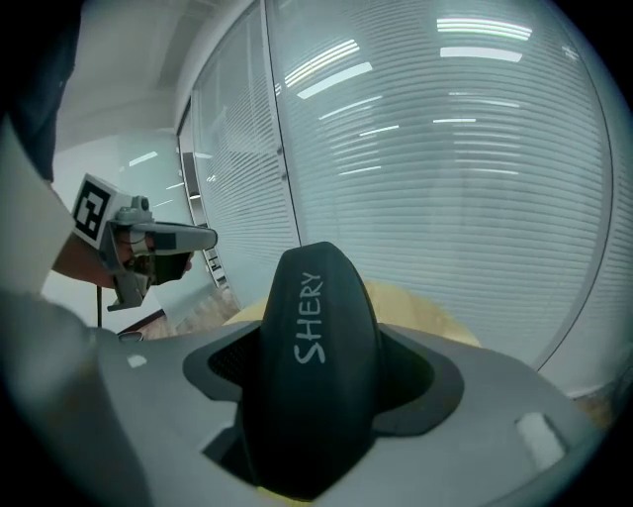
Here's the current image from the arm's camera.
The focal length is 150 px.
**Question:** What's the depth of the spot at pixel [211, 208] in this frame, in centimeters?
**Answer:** about 109.3 centimeters

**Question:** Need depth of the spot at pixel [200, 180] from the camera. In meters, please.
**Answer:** about 1.058 meters

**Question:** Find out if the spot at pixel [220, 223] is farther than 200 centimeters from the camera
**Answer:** no

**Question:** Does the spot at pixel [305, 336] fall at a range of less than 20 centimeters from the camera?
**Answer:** yes

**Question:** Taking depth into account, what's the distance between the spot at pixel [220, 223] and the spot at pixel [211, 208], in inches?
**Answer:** about 7.2 inches

